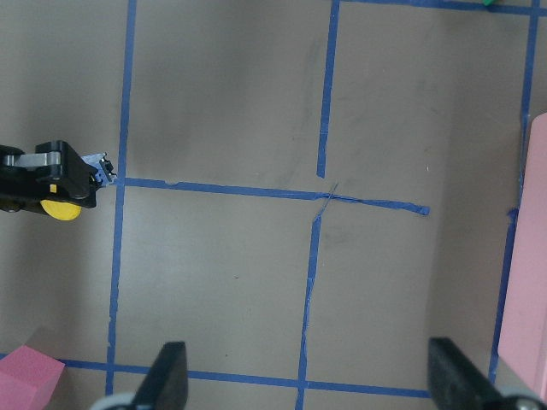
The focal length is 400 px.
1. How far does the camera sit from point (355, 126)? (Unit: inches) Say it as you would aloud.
nineteen inches
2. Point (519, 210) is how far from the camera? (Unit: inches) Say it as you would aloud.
nineteen inches
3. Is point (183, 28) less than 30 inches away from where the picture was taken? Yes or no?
yes
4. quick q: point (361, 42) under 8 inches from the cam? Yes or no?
no
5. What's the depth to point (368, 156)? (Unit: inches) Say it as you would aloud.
nineteen inches
